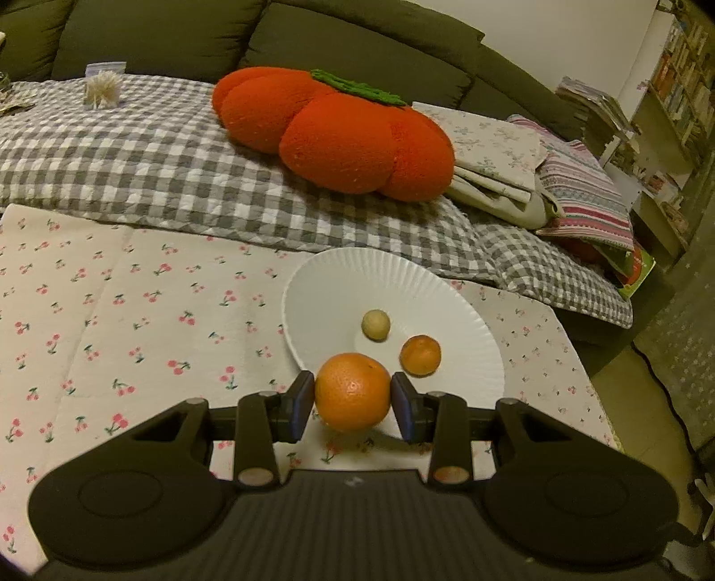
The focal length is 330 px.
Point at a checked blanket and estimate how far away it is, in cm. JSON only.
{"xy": [134, 170], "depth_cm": 28.1}
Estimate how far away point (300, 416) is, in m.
0.115
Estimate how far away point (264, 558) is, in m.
0.038
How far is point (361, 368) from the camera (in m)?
0.152
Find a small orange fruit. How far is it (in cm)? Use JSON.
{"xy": [420, 355], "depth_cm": 28.1}
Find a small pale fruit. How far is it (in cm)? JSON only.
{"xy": [376, 325], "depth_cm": 30.1}
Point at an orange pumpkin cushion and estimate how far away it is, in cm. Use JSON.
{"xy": [340, 130], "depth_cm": 31.8}
